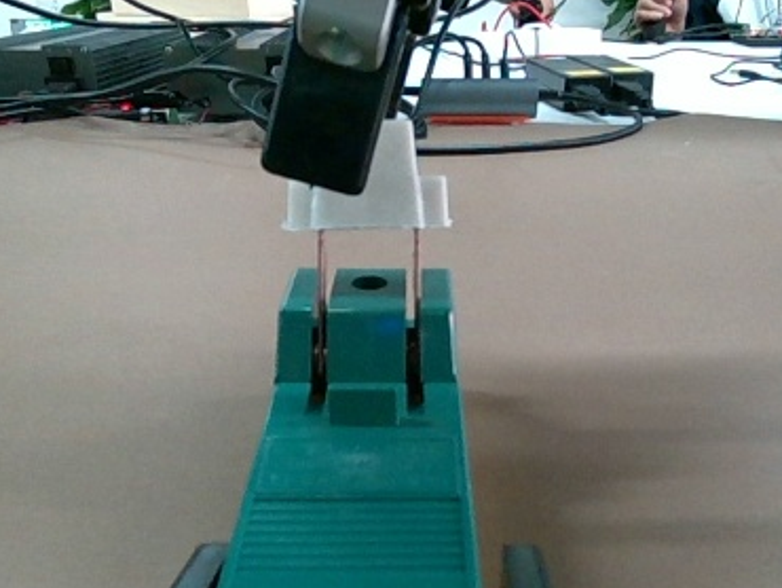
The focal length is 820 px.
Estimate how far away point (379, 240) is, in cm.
38.2
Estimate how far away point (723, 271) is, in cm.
34.4
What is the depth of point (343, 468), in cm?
16.1
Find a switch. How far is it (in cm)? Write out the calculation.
Location: (351, 525)
Opposite edges: (241, 504), (472, 504)
Span in pixels = 472 − 241 = 231 px
Real span ≈ 4.2 cm
Distance from the camera = focal length × real span / span in pixels = 820 × 4.2 / 231 = 14.9 cm
